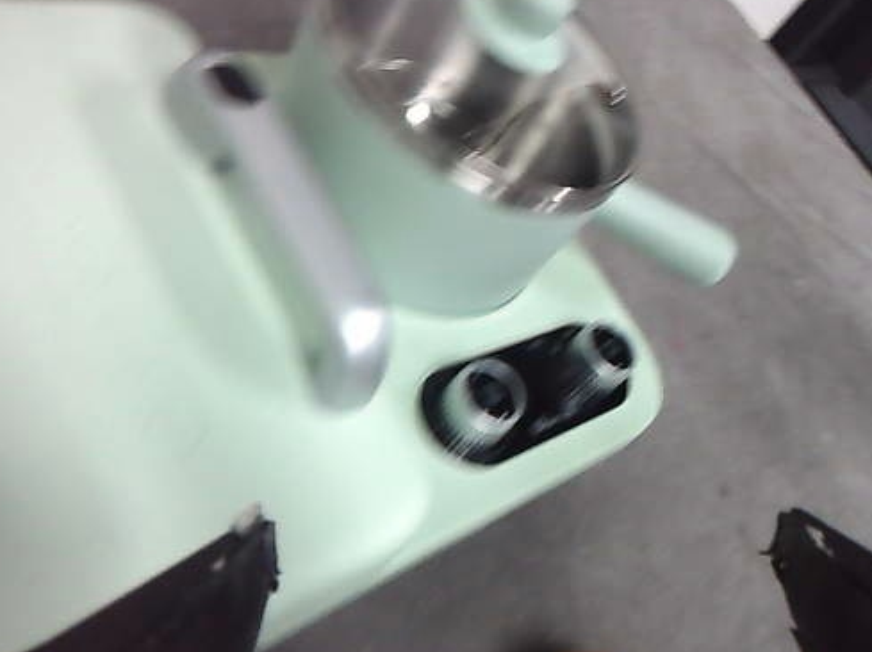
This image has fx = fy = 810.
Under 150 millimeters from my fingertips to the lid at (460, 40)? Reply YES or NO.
NO
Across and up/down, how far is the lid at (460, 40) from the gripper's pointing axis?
left by 29 millimeters, then up by 72 millimeters
